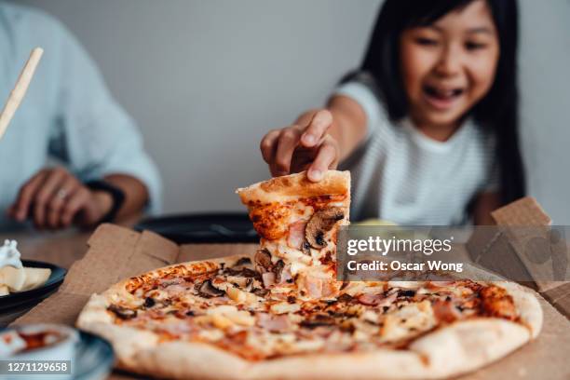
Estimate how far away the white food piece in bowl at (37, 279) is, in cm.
57.0
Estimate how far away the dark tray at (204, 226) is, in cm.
81.7
